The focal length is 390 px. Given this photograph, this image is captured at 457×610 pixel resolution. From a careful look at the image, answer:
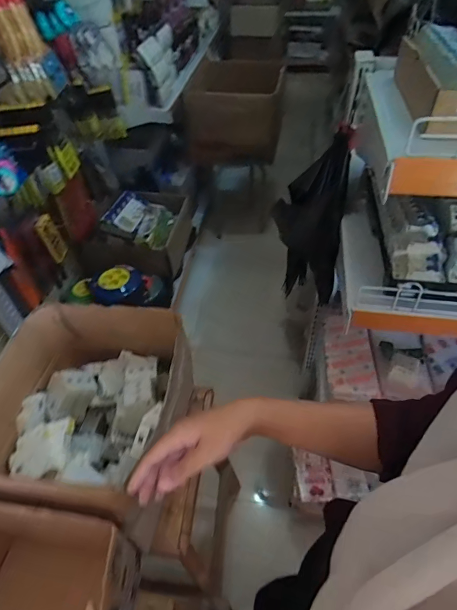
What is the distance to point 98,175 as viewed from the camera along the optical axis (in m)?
1.650

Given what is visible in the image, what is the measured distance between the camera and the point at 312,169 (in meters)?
0.783

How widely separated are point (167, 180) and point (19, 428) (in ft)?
5.662

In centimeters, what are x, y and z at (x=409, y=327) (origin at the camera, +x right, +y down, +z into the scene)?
(29.4, 3.7, 63.3)

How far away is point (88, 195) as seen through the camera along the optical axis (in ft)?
5.350

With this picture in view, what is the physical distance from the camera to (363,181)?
2.622 ft

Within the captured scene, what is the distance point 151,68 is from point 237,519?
6.054 feet

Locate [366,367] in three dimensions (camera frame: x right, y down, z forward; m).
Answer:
(0.317, 0.142, 0.894)

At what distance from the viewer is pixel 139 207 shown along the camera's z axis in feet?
5.943

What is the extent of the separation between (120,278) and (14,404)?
0.978m

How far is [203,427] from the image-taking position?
393 mm

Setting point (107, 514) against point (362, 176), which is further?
point (362, 176)

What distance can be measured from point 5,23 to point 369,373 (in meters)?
1.343

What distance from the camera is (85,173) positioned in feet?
5.199

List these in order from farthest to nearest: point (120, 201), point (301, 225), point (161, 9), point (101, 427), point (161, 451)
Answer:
point (161, 9) → point (120, 201) → point (301, 225) → point (101, 427) → point (161, 451)

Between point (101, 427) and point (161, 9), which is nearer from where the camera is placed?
point (101, 427)

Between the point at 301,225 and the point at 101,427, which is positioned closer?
the point at 101,427

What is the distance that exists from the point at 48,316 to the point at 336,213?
595 millimetres

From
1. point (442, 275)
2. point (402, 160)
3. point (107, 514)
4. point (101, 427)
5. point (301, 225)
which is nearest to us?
point (402, 160)

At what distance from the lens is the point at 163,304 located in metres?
1.839

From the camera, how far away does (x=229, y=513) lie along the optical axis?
130.8 centimetres

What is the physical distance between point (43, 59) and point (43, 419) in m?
1.045

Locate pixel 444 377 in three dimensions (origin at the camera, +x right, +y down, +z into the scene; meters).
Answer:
(0.505, 0.171, 0.913)
